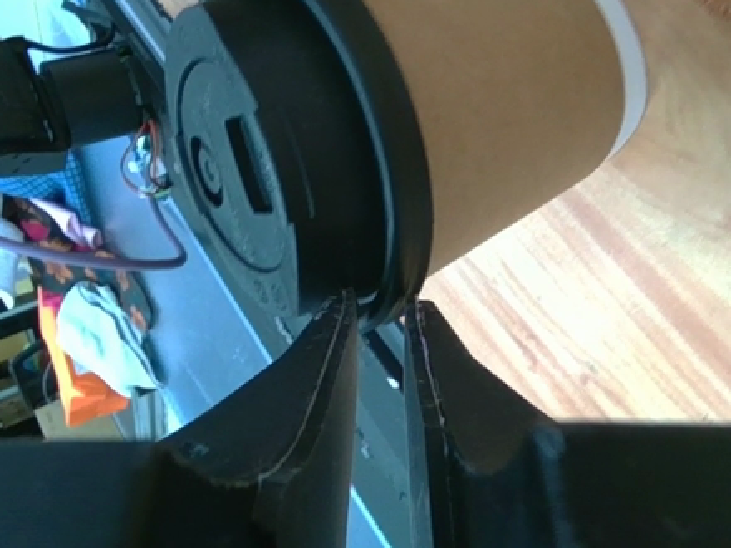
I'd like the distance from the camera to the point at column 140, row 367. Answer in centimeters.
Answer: 84.3
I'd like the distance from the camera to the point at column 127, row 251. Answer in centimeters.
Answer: 76.4
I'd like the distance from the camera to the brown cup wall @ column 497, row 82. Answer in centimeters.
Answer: 14.9
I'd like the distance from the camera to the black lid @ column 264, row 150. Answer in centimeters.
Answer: 13.4
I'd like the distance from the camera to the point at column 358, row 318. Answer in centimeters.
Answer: 15.5
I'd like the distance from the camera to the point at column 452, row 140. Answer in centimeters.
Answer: 14.2
